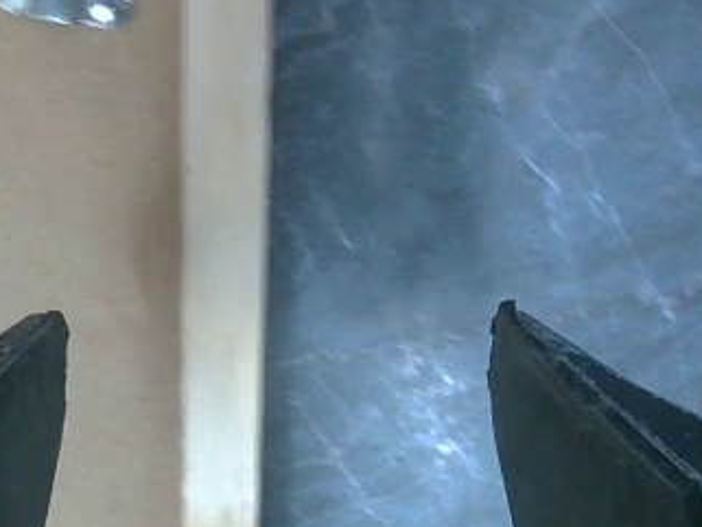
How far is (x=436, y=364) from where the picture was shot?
0.200 m

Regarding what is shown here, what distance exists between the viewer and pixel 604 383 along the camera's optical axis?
4.40 inches

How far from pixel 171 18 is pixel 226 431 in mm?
85

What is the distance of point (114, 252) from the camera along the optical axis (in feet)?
0.610

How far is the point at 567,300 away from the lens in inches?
7.82

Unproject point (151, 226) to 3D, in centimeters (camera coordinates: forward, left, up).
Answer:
(18.5, 4.0, 0.7)

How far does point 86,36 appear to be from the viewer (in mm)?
173

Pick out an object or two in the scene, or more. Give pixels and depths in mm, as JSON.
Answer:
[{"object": "rail", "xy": [232, 27], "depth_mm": 175}]

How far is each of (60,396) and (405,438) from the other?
0.086 m

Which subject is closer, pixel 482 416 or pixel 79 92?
pixel 79 92

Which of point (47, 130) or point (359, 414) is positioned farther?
point (359, 414)

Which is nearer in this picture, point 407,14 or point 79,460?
point 407,14

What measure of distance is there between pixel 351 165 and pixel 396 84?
0.059ft

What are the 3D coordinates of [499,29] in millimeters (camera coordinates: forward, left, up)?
(181, -28, 45)

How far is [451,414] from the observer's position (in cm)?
20.4

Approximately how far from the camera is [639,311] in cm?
20.1

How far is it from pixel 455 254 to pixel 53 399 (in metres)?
0.089

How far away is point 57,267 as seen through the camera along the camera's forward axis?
0.186 meters
